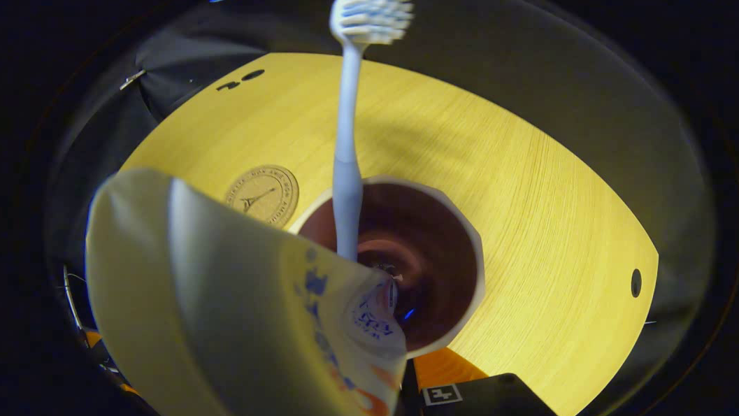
[request] Pick the nearer of pixel (423, 277) and the coaster at (263, 194).
[reply] Pixel (423, 277).
[request] i need the depth for pixel (431, 131)
[reply] About 23.3 centimetres.
[request] For pixel (211, 192) and pixel (550, 334), how much farther from the camera is the first?
[reply] About 9.6 centimetres.
[request] What's the range from the camera to pixel (560, 217)?
[reply] About 17.6 centimetres.
[request] i need the depth for pixel (319, 140)
[reply] About 23.6 centimetres.
[request] What is the true 3D distance from the coaster at (263, 194) to pixel (560, 217)?
[reply] About 31.5 centimetres.
